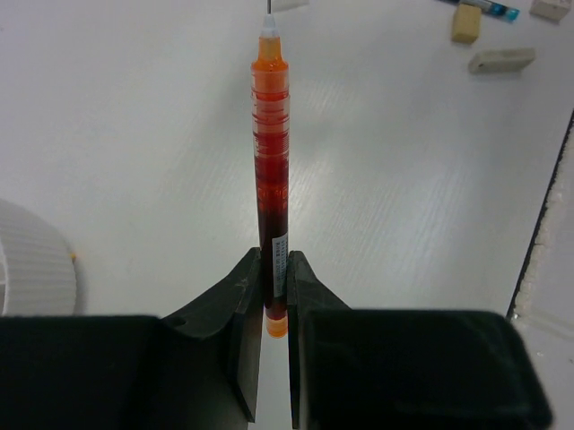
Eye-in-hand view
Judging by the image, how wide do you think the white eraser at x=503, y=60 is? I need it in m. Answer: To grasp the white eraser at x=503, y=60, the gripper must open about 0.020 metres.
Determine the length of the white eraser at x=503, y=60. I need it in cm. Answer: A ruler laid along the white eraser at x=503, y=60 would read about 5.7 centimetres.
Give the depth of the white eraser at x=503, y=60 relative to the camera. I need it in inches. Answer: The white eraser at x=503, y=60 appears at a camera distance of 12.6 inches.
